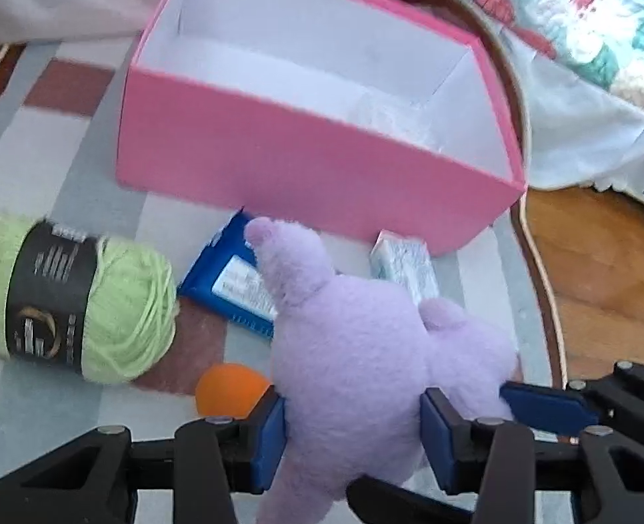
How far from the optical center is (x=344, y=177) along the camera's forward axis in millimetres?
332

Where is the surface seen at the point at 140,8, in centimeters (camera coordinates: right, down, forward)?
(-17.4, -24.0, 40.5)

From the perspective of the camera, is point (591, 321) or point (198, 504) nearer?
point (198, 504)

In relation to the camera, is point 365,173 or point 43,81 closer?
point 365,173

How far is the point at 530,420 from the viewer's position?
181mm

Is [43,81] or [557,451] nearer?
[557,451]

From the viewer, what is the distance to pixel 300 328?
142 millimetres

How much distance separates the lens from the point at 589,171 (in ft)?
1.77

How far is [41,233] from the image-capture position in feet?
0.72

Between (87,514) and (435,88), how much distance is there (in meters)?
0.52

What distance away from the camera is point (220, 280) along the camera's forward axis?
308 millimetres

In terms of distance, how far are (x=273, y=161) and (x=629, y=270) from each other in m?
0.52

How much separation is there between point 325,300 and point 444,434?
5.3 centimetres

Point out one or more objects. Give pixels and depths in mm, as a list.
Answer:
- pink box (307,171): 327 mm
- rug (33,138): 328 mm
- purple plush toy (353,365): 138 mm

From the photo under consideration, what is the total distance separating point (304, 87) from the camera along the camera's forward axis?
46.9cm

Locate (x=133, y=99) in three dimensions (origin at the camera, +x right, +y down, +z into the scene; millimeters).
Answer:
(-112, -97, 269)

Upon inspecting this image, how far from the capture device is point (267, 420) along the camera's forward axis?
11.5cm

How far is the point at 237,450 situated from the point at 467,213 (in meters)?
0.30
